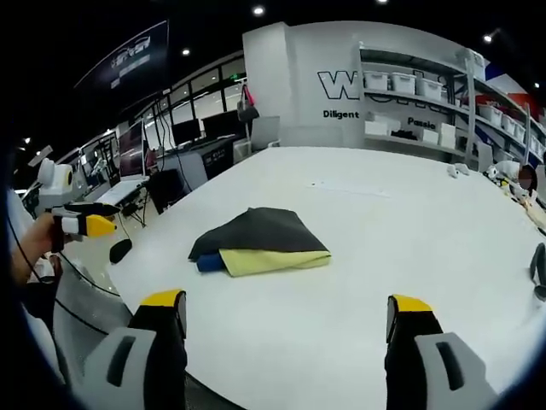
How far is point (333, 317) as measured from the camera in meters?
0.217

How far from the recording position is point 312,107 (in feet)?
7.632

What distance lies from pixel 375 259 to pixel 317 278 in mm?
117

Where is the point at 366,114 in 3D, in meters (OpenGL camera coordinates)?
(1.053, 1.262, -1.860)

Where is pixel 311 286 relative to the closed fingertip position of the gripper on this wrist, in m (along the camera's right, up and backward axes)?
(0.034, -0.061, -0.143)

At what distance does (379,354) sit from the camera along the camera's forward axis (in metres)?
0.153

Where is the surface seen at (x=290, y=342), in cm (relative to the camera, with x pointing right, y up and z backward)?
(0.9, -16.9, -19.5)

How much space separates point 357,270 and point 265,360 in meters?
0.207

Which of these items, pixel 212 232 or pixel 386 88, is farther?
pixel 386 88

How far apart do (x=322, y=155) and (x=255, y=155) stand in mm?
410

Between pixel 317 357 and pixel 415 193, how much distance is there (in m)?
0.558

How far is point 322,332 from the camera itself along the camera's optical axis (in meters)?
0.200

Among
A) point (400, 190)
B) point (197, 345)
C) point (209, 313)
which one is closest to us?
point (197, 345)

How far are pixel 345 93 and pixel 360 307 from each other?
107.42 inches

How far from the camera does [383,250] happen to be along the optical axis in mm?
308

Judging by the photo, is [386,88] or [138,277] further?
[386,88]

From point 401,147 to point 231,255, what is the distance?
2634mm

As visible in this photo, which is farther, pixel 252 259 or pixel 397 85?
pixel 397 85

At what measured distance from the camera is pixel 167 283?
0.292 meters

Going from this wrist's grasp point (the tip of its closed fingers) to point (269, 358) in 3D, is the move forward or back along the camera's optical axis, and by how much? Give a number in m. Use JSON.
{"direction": "forward", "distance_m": 0.048}

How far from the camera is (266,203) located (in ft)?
1.694

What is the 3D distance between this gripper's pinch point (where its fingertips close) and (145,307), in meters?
0.107

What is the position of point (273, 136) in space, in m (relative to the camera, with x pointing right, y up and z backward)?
(-0.132, 1.028, -2.217)

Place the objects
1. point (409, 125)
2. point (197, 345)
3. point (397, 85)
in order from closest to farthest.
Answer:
point (197, 345) < point (397, 85) < point (409, 125)

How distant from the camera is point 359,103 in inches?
80.90

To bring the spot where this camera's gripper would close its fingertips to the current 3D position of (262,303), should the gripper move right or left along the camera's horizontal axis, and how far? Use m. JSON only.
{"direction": "left", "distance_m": 0.044}

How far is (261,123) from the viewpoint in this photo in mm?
2257
